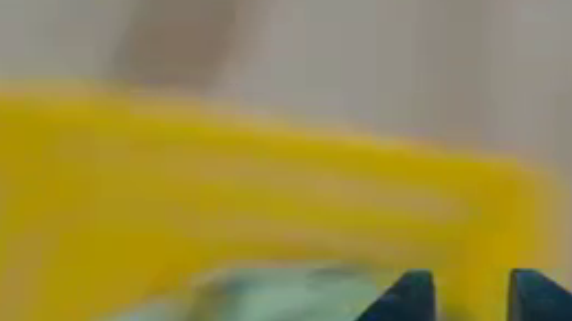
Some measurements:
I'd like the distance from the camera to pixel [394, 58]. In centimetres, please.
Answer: 26.5 cm
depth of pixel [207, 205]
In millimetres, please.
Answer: 209 mm
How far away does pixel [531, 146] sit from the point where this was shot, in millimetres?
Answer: 241 mm
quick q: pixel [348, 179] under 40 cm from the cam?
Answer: Yes
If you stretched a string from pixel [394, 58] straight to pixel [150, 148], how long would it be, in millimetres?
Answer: 108 mm
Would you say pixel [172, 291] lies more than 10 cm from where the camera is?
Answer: Yes
